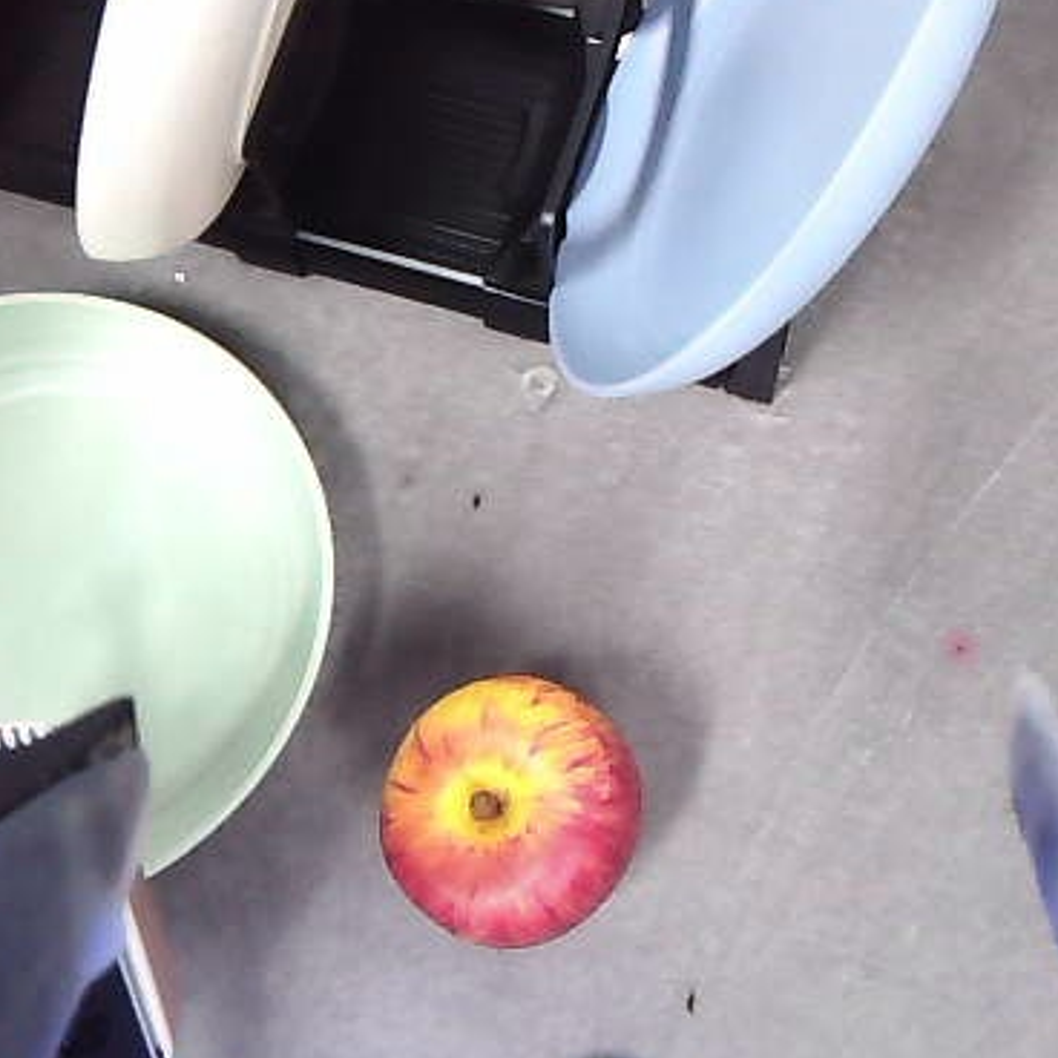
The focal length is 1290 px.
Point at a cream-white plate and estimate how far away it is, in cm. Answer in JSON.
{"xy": [208, 15], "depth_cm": 28.7}
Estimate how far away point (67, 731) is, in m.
0.11
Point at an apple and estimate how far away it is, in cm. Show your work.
Position in the image: (513, 806)
Endpoints: (437, 921), (585, 698)
Size in pixels = sqrt((585 - 437)^2 + (921 - 698)^2) = 268 px
Real size: about 6.8 cm
Distance = focal length * real size / size in pixels = 1290 * 6.8 / 268 = 32.7 cm
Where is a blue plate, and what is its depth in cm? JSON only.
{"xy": [797, 73], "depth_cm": 36.8}
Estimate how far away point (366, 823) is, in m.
0.40
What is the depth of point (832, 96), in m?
0.33
